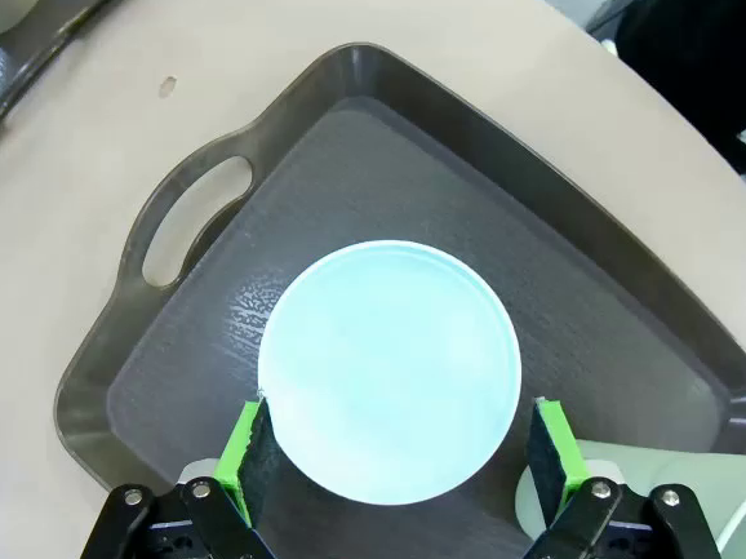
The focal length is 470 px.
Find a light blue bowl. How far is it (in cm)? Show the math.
Pixel: (391, 371)
Endpoints: (346, 247), (434, 496)
Size in pixels = √((434 - 346)² + (496 - 247)²) = 264 px
Actual size ≈ 11.4 cm
Depth = focal length · actual size / size in pixels = 470 · 11.4 / 264 = 20.3 cm
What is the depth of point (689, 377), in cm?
27.2
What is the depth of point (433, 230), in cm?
26.3
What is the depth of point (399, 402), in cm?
19.3
